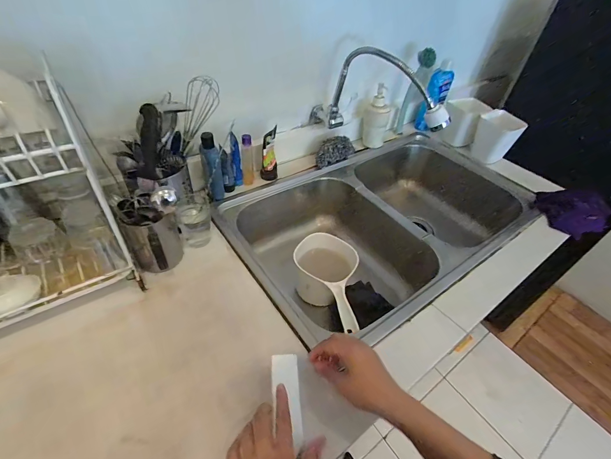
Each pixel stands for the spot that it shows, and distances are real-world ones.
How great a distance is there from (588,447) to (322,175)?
1574 mm

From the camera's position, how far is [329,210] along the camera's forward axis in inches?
34.43

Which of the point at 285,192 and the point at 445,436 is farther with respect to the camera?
the point at 285,192

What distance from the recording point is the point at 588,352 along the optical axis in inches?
58.04

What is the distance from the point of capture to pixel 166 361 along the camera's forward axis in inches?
18.12

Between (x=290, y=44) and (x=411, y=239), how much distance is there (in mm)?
605

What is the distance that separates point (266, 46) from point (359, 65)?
0.263 metres

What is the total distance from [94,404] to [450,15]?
1.338 metres

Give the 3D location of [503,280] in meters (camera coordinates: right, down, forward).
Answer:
(0.599, 0.154, 0.920)

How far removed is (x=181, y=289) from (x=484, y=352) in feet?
4.916

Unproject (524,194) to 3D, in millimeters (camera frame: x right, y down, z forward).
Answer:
(624, -99, 865)

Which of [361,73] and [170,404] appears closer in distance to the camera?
[170,404]

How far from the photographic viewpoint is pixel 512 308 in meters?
1.381

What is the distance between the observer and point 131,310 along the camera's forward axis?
51.8cm

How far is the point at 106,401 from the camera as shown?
1.376 ft

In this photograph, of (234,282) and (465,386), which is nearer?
(234,282)

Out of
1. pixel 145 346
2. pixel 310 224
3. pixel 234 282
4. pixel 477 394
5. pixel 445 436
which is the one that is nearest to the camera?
pixel 445 436

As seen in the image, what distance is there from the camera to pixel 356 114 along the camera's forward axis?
0.933m

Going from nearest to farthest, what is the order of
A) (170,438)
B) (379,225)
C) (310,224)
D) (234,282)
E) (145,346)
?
(170,438) < (145,346) < (234,282) < (379,225) < (310,224)

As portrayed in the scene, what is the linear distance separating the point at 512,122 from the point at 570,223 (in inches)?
13.43

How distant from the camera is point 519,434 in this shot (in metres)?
1.366

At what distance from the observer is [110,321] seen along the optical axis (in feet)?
1.647

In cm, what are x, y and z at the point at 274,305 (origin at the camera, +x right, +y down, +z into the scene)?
(-5.5, 13.5, 53.7)
